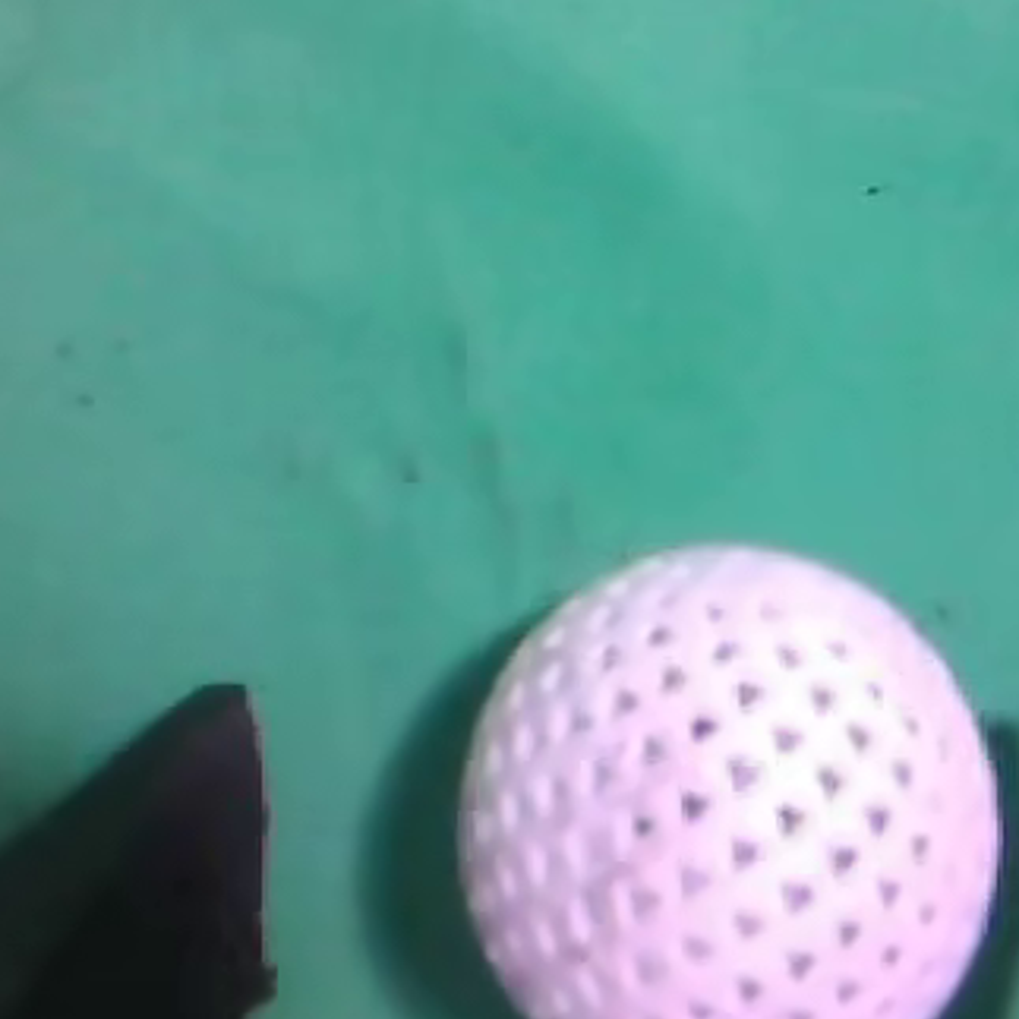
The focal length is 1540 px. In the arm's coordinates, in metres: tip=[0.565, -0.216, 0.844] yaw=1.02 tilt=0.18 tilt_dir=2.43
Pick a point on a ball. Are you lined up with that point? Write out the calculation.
Ball: pixel (733, 828)
Spot straight below the gripper: (673, 674)
Gap right in the image: about 0.003 m
Gap up in the image: about -0.003 m
Image right, in the arm's axes = (cos(yaw), sin(yaw)) = (cos(1.02), sin(1.02)) = (0.523, 0.852)
Image up, in the arm's axes = (-sin(yaw), cos(yaw)) = (-0.852, 0.523)
Move = gap right * image right + gap up * image up = 0.003 * (0.523, 0.852) + (-0.003) * (-0.852, 0.523) = (0.004, 0.001) m
New position = tip + move = (0.565, -0.216) + (0.004, 0.001) = (0.569, -0.215) m
Length of the move = sqrt(0.004^2 + 0.001^2) = 0.004 m
Lined up (within 0.02 m)? 0.004 < 0.02, so yes
